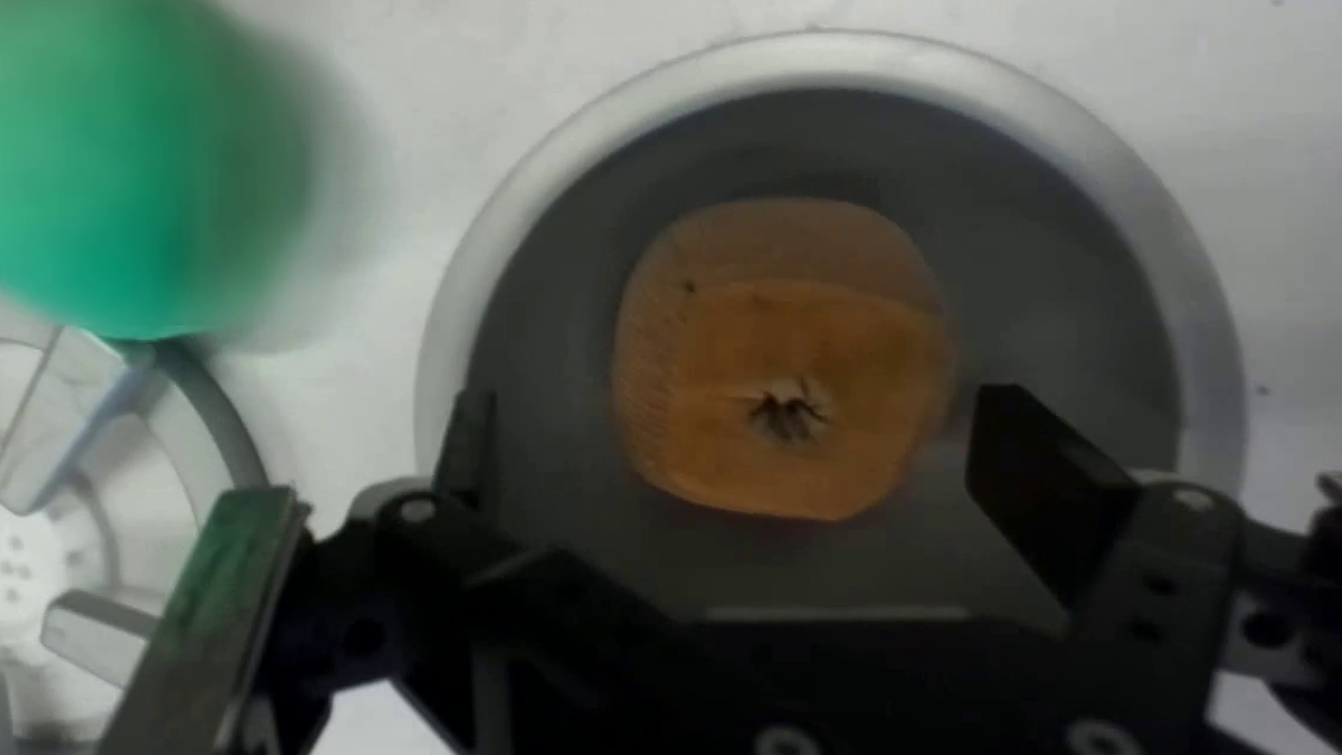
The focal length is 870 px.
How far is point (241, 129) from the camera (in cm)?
15.3
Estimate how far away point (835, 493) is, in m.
0.176
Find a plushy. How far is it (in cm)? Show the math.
Pixel: (784, 366)
Opposite edges: (613, 347), (954, 369)
Apparent span = √((954 − 613)² + (369 − 347)²) = 342 px
Actual span ≈ 6.8 cm
Depth = focal length × actual span / apparent span = 870 × 6.8 / 342 = 17.3 cm
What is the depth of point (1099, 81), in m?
0.164
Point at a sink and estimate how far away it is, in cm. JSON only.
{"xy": [1062, 259], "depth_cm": 16.9}
